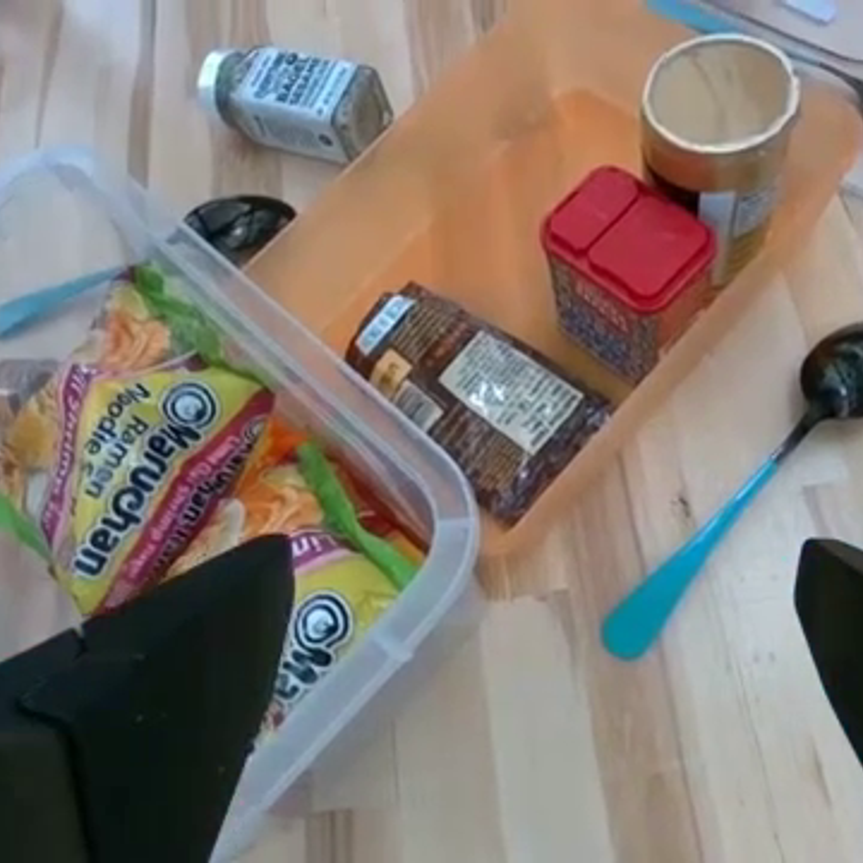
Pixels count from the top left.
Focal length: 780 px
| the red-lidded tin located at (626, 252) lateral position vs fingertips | right: 5.1 cm |
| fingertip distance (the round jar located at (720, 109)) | 25.2 cm |
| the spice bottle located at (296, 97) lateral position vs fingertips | left: 11.2 cm |
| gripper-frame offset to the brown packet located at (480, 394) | left: 0.8 cm / down: 6.2 cm / forward: 27.1 cm |
